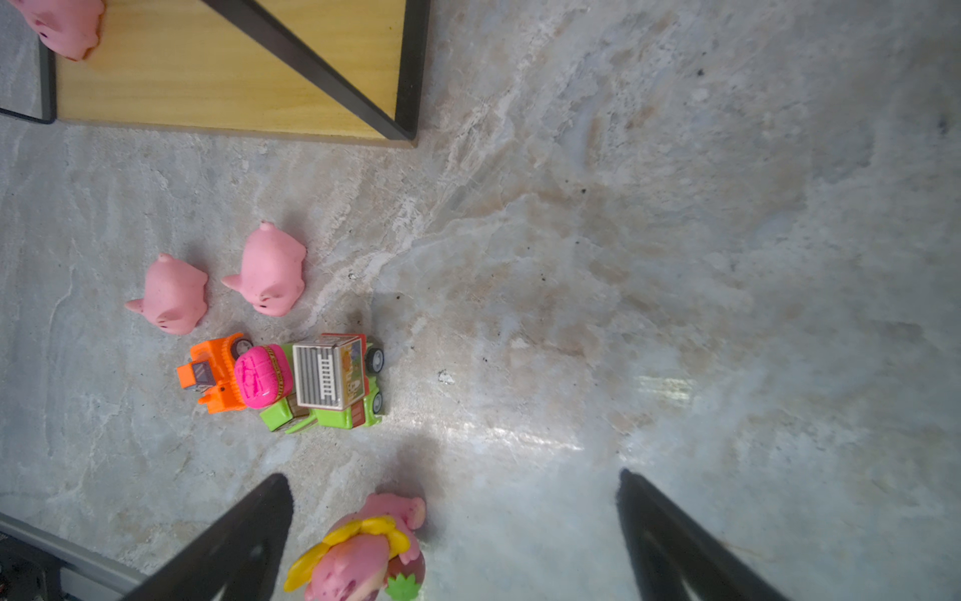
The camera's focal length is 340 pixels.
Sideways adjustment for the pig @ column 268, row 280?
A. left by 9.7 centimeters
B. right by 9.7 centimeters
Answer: A.
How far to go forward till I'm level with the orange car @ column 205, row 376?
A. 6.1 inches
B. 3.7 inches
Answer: B.
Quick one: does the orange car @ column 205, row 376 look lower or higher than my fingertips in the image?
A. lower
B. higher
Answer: B.
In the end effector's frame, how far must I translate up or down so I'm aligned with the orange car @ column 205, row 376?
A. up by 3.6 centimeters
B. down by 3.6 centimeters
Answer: B.
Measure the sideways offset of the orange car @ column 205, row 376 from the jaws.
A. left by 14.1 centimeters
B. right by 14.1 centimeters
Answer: A.
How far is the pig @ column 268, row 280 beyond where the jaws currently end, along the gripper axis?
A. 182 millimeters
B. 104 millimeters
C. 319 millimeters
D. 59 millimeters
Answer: B.
